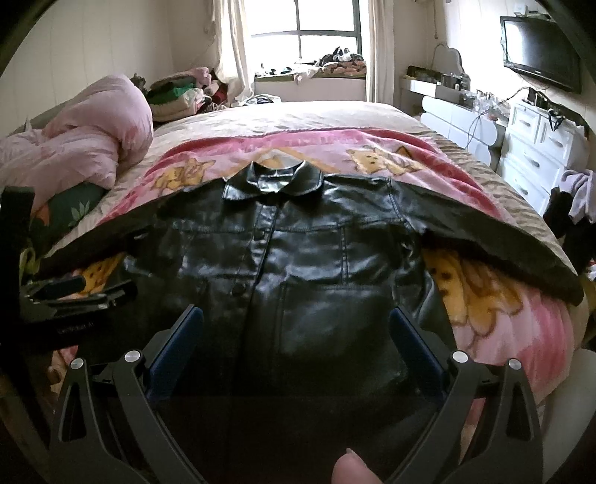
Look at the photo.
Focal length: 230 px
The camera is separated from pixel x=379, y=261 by 28.0 cm.
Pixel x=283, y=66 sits 231.4 cm from the camera.
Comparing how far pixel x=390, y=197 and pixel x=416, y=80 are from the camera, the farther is pixel x=416, y=80.
